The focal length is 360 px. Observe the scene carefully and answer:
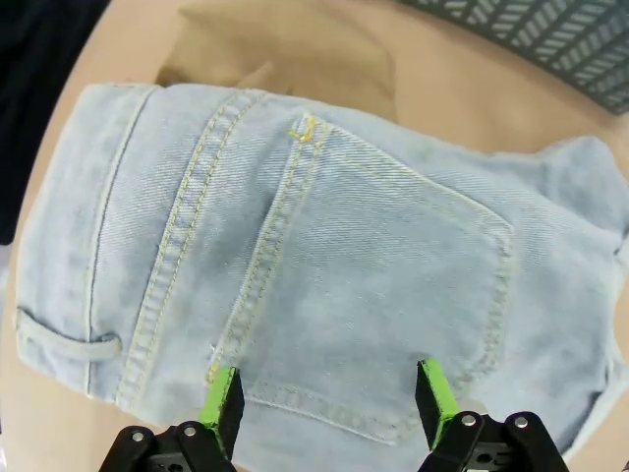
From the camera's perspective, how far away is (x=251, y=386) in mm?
138

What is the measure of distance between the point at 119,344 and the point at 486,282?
0.161 meters

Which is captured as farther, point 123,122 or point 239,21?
point 239,21

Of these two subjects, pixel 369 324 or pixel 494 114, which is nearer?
pixel 369 324

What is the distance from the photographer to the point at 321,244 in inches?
5.44

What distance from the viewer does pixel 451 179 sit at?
15.3 centimetres

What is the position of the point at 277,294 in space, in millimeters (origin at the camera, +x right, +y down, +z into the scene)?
(-13, 21, 139)

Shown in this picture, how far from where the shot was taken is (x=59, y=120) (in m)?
0.188

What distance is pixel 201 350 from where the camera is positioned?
0.448 ft

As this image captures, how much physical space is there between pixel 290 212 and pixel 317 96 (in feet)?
0.294

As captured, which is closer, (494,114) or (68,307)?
(68,307)

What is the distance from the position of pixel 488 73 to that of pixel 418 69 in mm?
52

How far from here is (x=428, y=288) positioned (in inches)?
5.59

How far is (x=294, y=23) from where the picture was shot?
7.51 inches

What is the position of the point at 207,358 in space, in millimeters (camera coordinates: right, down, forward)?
(-43, 48, 137)

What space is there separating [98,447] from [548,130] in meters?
0.402

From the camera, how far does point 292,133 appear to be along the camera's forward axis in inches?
5.60

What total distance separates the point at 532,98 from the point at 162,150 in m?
0.231

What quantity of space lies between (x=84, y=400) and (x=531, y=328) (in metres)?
0.289

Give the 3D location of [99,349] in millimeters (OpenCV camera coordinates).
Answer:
(-89, 46, 128)

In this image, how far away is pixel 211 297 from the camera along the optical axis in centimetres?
13.6
